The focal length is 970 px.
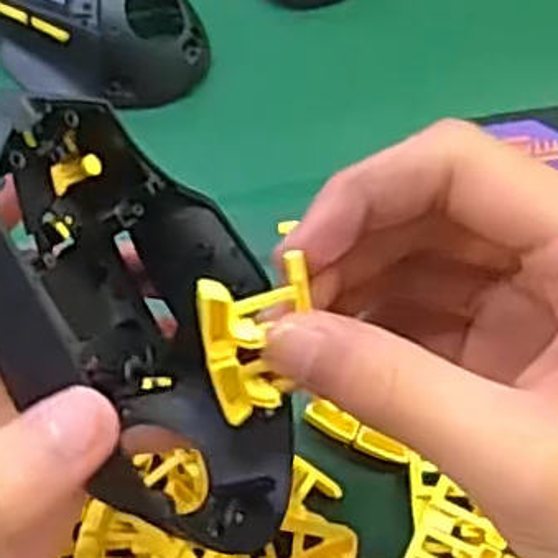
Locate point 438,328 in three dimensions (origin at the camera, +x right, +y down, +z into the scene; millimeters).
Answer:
(43, 13, 267)

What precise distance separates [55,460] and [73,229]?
0.07 meters

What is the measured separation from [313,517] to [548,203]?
0.458 ft

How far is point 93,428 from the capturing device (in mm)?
188

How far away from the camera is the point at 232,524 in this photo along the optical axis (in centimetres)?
24.0

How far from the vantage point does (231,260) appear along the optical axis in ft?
0.81

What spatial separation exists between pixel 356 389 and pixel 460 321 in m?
0.06

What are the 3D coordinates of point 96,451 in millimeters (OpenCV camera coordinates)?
(-36, 33, 189)

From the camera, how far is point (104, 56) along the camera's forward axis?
0.37 m

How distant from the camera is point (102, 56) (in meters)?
0.37

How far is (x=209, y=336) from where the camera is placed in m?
0.22

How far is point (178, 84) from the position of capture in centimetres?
38.5

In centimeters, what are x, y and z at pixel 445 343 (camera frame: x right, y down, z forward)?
(4.5, 1.7, 26.8)

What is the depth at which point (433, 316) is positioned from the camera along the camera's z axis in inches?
10.45

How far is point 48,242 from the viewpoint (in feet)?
0.75

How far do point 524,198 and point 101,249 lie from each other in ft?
0.34

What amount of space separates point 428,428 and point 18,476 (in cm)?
8.6
